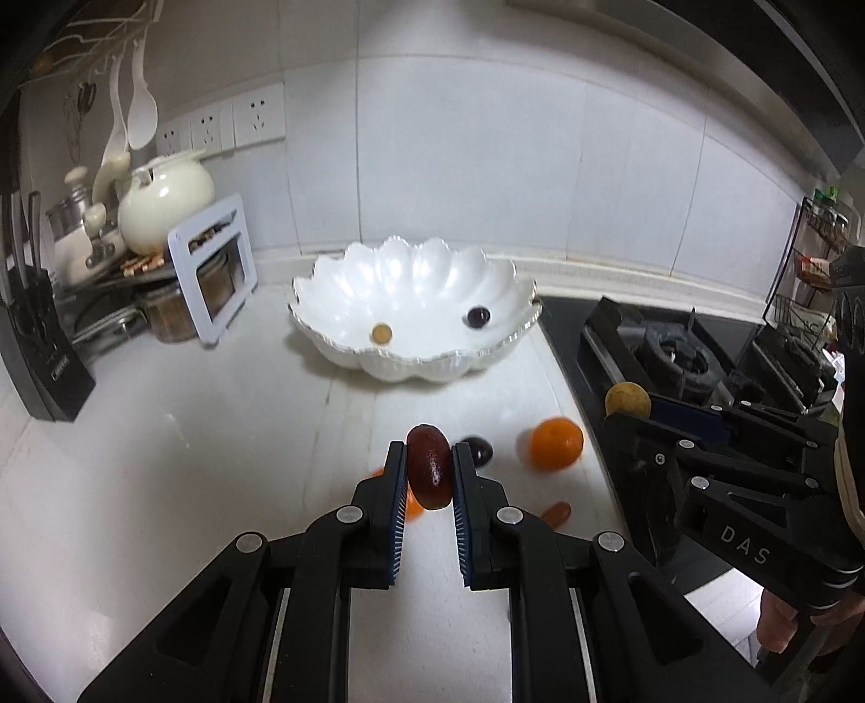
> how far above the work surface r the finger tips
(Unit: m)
0.126 m
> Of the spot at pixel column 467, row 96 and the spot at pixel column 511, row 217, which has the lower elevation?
The spot at pixel column 511, row 217
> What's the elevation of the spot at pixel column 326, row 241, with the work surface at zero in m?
0.064 m
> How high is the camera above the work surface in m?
0.238 m
